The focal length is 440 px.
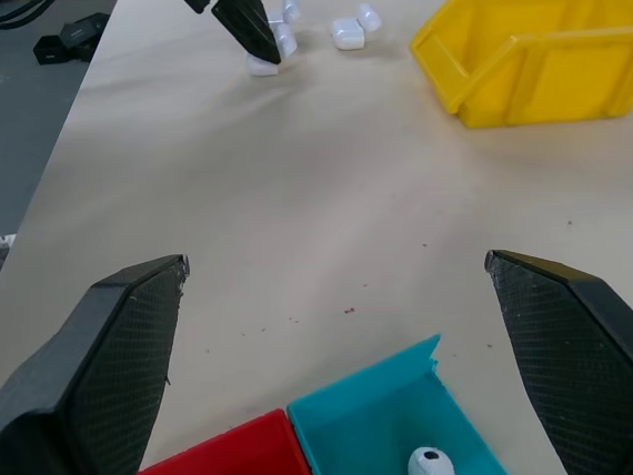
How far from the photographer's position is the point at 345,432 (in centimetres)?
18.5

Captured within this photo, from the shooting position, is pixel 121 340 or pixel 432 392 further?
pixel 432 392

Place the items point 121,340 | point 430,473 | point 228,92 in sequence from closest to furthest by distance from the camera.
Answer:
1. point 121,340
2. point 430,473
3. point 228,92

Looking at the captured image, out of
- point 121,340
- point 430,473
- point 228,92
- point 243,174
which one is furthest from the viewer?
point 228,92

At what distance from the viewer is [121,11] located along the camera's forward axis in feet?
1.945

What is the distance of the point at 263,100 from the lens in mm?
401

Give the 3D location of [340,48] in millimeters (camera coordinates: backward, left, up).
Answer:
(-461, -25, 200)

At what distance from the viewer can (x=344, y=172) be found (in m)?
0.324

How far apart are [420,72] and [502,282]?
1.242 feet

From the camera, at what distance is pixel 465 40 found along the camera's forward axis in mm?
407

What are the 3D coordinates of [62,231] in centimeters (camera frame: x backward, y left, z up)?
(-29.7, 17.2, 0.4)

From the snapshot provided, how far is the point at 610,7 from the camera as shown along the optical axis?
15.11 inches

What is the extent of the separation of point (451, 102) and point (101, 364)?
330 mm

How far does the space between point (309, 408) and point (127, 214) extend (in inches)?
7.90

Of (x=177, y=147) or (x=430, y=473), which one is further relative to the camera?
(x=177, y=147)

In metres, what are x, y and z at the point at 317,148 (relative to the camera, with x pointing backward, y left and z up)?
(-0.347, -0.001, 0.070)

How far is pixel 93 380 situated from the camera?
0.198 feet

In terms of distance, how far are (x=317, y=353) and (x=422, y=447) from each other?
0.068 meters

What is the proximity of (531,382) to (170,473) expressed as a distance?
0.136 m

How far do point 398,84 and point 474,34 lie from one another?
84 millimetres

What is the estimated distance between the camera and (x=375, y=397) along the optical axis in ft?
0.632

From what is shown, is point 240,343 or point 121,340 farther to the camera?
point 240,343

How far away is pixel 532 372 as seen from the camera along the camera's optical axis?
8.4 centimetres
